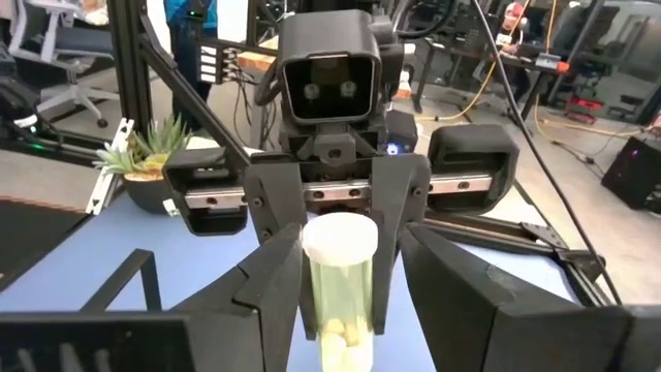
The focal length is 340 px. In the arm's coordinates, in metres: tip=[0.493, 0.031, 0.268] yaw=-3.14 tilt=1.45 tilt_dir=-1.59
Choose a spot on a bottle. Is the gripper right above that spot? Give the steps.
Bottle: at (339, 279)
Spot straight below the gripper: (359, 245)
Error right in the picture ~ -0.005 m
Error up in the picture ~ -0.006 m
Picture right, in the arm's axes = (cos(yaw), sin(yaw)) = (cos(-3.14), sin(-3.14)) = (-1.000, -0.002)
Picture up, in the arm's axes = (-sin(yaw), cos(yaw)) = (0.002, -1.000)
Move = error right * picture right + error up * picture up = -0.005 * (-1.000, -0.002) + (-0.006) * (0.002, -1.000) = (0.005, 0.006) m
New position = tip + move = (0.493, 0.031) + (0.005, 0.006) = (0.498, 0.037) m
Distance to move = sqrt(0.005**2 + 0.006**2) = 0.008 m
Lined up (within 0.02 m)? 0.008 < 0.02, so yes
